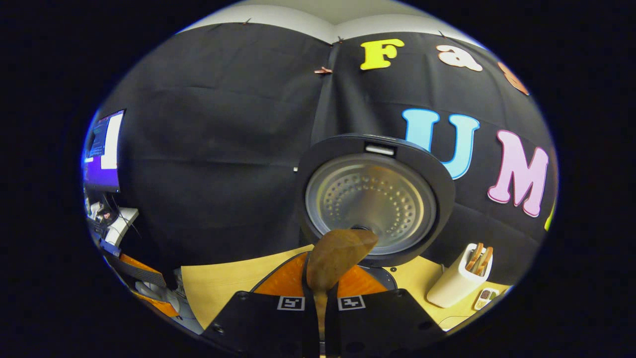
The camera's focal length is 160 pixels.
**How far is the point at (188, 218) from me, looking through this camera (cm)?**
69.0

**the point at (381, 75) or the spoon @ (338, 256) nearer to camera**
spoon @ (338, 256)

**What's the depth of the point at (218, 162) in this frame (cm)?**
77.3

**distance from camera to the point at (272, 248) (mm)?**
1177

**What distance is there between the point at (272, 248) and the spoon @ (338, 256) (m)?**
1.301

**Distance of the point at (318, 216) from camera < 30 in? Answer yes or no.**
yes

